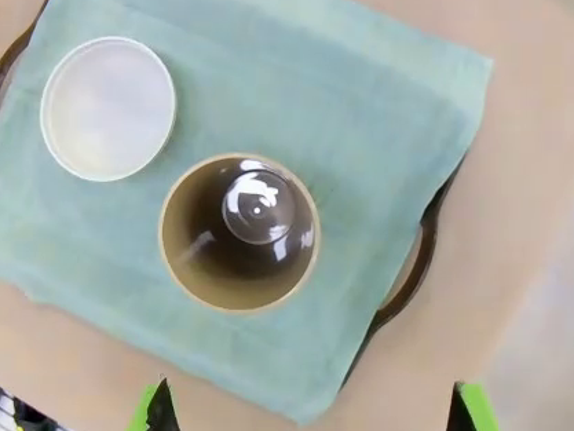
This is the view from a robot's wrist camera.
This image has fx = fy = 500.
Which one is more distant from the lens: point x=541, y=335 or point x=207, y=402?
point x=541, y=335
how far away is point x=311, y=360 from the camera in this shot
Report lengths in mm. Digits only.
422
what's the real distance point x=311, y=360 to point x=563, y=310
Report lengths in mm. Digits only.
1281
